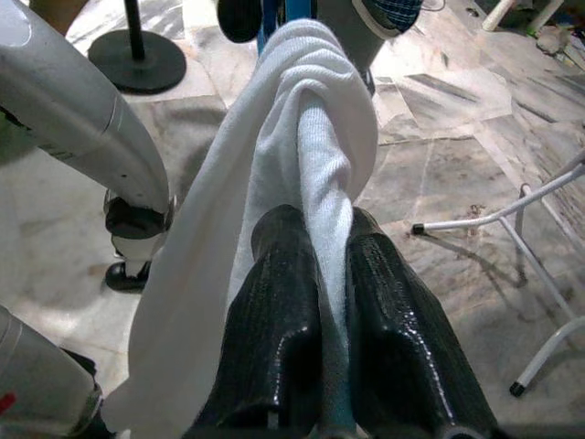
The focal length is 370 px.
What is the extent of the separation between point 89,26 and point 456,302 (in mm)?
1446

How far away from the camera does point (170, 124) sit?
3.603 ft

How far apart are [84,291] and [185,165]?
1.349 feet

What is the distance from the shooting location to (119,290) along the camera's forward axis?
81.8 cm

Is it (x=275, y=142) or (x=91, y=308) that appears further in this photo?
(x=91, y=308)

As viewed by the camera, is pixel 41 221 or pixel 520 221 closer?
pixel 41 221

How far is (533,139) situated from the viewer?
5.044 ft

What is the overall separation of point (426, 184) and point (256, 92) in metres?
1.205

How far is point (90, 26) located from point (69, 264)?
86.7 centimetres

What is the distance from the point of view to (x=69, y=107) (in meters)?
0.308

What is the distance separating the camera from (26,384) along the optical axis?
0.999ft

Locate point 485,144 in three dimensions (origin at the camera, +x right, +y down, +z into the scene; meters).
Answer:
(0.750, -0.273, 1.433)

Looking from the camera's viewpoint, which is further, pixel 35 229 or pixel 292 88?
pixel 35 229

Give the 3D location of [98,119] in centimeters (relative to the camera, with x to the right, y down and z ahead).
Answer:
(-17.3, -8.5, 33.2)

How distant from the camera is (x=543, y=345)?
101.3cm

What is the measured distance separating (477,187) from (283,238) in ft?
4.529

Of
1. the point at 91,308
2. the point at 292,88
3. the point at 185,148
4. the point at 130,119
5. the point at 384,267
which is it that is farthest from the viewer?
the point at 185,148

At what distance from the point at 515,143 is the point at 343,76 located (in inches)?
65.84

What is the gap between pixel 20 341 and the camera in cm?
29.3

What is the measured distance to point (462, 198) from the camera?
48.53 inches

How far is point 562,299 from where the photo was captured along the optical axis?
0.924 m

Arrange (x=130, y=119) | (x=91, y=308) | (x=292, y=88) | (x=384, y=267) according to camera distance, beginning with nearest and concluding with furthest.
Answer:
1. (x=384, y=267)
2. (x=292, y=88)
3. (x=130, y=119)
4. (x=91, y=308)

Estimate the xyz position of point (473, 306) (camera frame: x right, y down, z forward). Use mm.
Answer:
(501, 254, 1018)
